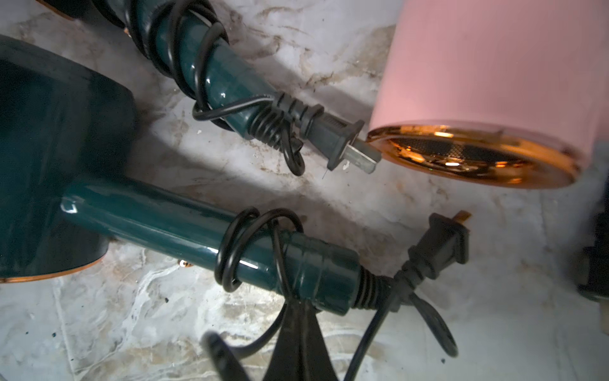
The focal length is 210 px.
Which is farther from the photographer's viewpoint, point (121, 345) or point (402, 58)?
point (121, 345)

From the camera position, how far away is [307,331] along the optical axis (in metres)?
0.074

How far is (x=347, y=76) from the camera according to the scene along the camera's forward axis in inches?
5.58

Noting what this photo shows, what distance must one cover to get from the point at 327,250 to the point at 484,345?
0.371ft

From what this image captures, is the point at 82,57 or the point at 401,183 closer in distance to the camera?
the point at 401,183

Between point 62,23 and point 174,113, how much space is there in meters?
0.129

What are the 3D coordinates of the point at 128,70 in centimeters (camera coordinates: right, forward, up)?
(-13.4, 16.7, 8.7)

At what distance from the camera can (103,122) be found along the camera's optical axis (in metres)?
0.133

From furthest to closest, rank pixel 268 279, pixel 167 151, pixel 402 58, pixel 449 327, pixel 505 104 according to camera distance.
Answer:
pixel 167 151 > pixel 449 327 > pixel 268 279 > pixel 402 58 > pixel 505 104

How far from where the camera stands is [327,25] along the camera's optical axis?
0.471 feet

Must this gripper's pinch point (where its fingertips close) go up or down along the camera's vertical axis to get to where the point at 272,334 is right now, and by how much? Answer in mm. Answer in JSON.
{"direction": "down", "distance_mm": 28}

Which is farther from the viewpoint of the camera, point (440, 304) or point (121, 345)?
point (121, 345)

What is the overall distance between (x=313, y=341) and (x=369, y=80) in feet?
0.455

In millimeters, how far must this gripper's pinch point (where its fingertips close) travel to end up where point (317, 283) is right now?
16

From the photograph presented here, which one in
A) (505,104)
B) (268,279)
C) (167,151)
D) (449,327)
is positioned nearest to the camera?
(505,104)

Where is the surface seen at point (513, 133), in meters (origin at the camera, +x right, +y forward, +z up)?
(0.063, 0.063, 0.015)

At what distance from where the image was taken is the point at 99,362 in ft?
0.562

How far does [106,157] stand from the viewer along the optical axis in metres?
0.139

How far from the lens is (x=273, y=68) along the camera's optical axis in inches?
5.88

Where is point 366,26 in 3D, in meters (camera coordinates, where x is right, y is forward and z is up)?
(0.044, 0.140, 0.099)

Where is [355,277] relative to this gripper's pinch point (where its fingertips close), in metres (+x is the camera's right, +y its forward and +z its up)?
(0.028, 0.013, 0.009)

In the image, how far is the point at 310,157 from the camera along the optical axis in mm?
145

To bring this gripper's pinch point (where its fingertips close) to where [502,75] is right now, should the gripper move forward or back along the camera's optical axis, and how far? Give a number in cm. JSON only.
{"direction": "back", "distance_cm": 3.0}

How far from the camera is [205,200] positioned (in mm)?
157

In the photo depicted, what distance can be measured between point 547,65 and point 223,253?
13.7 cm

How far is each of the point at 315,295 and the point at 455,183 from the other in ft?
0.346

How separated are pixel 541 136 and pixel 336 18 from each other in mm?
131
